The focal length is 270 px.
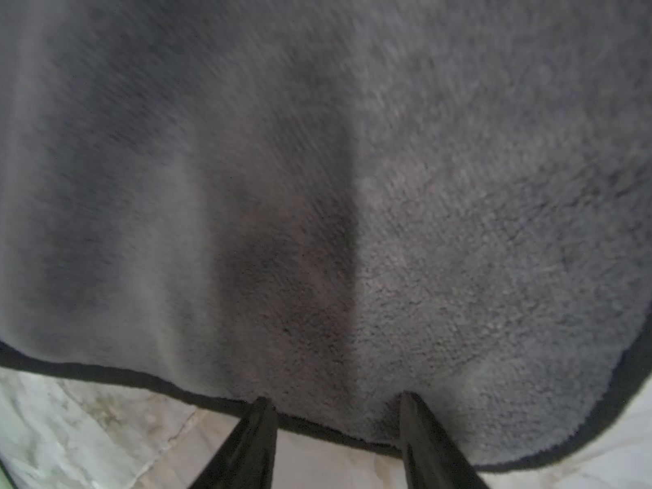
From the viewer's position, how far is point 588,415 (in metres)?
0.072

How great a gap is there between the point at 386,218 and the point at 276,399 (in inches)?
3.07

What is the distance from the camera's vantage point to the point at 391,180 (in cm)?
7.0

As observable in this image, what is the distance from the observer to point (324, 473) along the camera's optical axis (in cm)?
11.4

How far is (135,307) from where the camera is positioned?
10.9 cm

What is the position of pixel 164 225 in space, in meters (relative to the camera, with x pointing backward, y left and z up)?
(-0.093, 0.053, 0.006)

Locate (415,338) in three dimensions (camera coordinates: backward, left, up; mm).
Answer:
(-81, -27, -27)

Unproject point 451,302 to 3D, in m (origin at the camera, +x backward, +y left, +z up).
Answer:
(-0.075, -0.035, -0.015)

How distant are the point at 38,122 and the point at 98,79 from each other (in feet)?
0.091

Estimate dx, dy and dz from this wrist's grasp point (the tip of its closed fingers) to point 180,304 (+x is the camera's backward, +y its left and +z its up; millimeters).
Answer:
(-8, 58, 32)

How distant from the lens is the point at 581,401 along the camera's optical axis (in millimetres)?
71

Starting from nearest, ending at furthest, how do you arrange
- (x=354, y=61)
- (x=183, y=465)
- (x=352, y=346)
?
1. (x=354, y=61)
2. (x=352, y=346)
3. (x=183, y=465)

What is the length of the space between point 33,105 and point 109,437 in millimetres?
154

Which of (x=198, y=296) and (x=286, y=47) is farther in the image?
(x=198, y=296)

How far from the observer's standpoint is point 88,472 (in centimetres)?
17.3

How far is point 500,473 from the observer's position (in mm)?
88

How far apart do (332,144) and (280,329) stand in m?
0.059

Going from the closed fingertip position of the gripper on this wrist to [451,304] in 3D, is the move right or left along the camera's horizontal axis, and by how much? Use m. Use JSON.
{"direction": "right", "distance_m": 0.030}

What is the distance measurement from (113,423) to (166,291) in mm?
100

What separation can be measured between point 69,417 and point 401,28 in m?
0.229

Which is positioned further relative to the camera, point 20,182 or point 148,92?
point 20,182

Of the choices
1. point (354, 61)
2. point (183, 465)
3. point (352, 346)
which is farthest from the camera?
point (183, 465)

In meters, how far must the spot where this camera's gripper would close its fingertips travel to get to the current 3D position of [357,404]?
0.006

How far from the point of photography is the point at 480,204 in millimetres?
65

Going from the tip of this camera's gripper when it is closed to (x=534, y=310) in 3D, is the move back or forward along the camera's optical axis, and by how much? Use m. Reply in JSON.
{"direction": "back", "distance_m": 0.025}

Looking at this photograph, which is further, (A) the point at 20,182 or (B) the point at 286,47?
(A) the point at 20,182

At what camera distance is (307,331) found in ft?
0.299
